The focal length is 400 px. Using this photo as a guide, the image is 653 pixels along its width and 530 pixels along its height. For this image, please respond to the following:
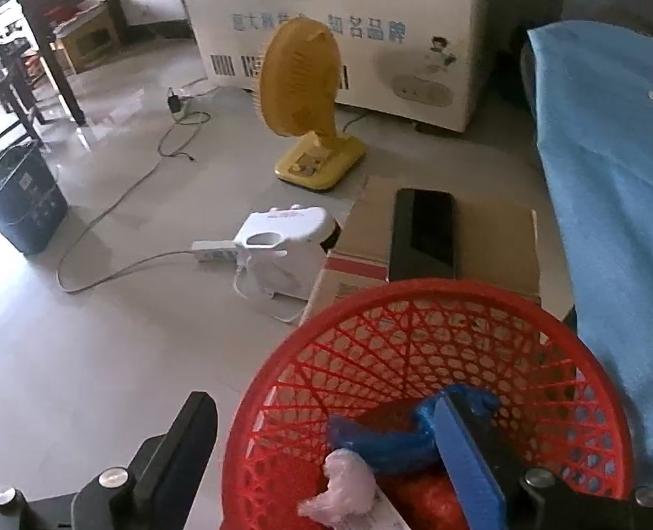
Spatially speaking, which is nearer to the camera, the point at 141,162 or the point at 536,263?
the point at 536,263

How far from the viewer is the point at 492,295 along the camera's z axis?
0.230m

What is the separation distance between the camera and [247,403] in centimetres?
20.4

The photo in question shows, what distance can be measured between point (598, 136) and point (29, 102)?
257.0 centimetres

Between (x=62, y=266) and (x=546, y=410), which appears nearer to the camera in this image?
(x=546, y=410)

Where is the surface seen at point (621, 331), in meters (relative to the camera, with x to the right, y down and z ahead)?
(0.180, 0.037, 0.194)

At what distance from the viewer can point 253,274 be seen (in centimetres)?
82.8

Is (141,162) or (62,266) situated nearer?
(62,266)

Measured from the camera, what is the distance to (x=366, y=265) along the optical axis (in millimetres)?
403

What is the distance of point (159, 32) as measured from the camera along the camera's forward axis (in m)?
2.270

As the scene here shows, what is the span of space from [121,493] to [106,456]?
0.844m

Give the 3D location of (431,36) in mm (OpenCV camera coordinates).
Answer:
(277, -614, 926)

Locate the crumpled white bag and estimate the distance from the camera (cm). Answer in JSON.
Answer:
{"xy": [342, 489], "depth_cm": 22.4}

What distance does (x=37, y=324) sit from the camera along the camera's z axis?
931 mm

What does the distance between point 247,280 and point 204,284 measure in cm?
12.4

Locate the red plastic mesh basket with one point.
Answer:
[427,474]

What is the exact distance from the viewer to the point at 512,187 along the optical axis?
3.425 ft

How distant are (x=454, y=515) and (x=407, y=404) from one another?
0.330ft

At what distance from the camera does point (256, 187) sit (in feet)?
3.714
